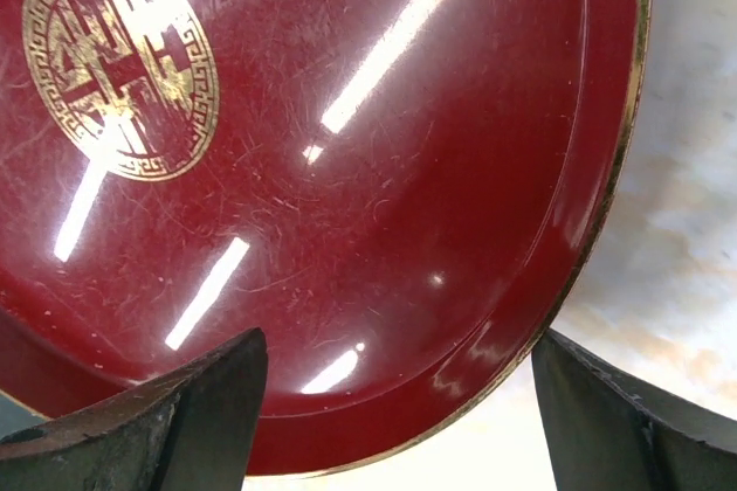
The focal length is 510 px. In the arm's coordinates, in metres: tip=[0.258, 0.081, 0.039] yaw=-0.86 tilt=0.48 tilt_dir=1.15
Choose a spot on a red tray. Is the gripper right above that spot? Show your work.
Red tray: at (310, 164)
Spot straight below the gripper: (409, 316)
Gap right in the picture ~ -0.032 m
Gap up in the picture ~ 0.046 m
Picture right, in the arm's axes = (cos(yaw), sin(yaw)) = (cos(-0.86), sin(-0.86)) = (0.652, -0.758)
Picture up, in the arm's axes = (-sin(yaw), cos(yaw)) = (0.758, 0.652)
Move = gap right * picture right + gap up * picture up = -0.032 * (0.652, -0.758) + 0.046 * (0.758, 0.652) = (0.014, 0.054) m
Target = tip + move = (0.258, 0.081) + (0.014, 0.054) = (0.272, 0.135) m
Distance to move = sqrt(0.014**2 + 0.054**2) = 0.056 m
Lined up (within 0.02 m)? 0.056 >= 0.02, so no
